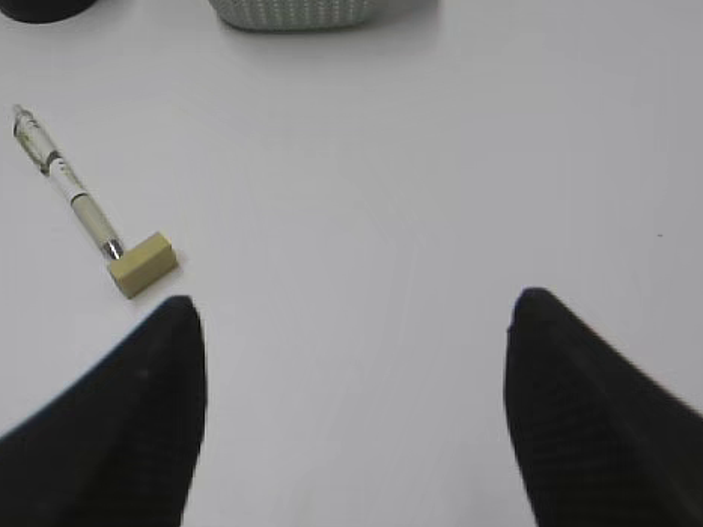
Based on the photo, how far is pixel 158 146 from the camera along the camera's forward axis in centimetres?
43.9

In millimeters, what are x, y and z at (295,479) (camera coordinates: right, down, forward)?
(-24, 94, 335)

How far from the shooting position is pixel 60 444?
8.0 cm

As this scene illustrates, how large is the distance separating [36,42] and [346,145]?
0.742 feet

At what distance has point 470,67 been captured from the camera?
472mm

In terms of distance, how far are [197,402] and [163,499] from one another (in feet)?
0.059

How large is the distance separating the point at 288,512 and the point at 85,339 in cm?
13.2

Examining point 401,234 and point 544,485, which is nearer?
point 544,485

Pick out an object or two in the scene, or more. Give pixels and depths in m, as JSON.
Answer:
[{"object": "eraser", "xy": [142, 264], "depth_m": 0.374}]

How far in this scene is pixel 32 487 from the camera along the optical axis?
7.3cm

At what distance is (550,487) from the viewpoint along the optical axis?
4.09 inches

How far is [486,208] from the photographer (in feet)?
1.352

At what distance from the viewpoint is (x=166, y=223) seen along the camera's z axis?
1.342 feet

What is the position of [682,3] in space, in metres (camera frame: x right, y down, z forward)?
(0.232, -0.182, 0.502)

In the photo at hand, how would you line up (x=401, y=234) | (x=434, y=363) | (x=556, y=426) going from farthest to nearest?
(x=401, y=234) → (x=434, y=363) → (x=556, y=426)

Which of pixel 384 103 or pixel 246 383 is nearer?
pixel 246 383

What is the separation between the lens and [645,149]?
43.3cm

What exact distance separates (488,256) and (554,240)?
1.51 inches
